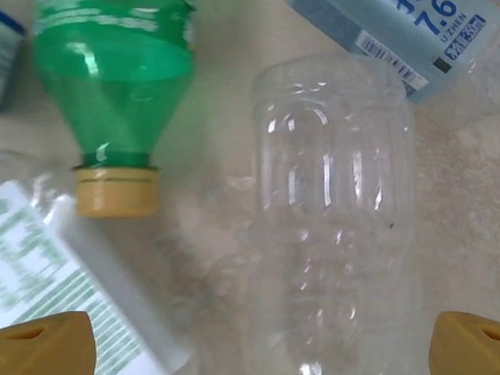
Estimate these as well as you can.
Q1. A tight bounding box around the white-labelled bottle at pixel column 29, row 275 must grow to also include the green bottle at pixel column 118, row 30. Which side edge has to be pushed outward, the right or left one?
A. left
B. right
A1. B. right

Q2. Sweeping your eyes right to left across the picture, which one do you see second, the white-labelled bottle at pixel column 29, row 275 or the green bottle at pixel column 118, row 30?
A. the white-labelled bottle
B. the green bottle
A2. A. the white-labelled bottle

Q3. Would a line sliding down from the top of the photo reach the white-labelled bottle at pixel column 29, row 275 before the green bottle at pixel column 118, row 30?
A. yes
B. no
A3. B. no

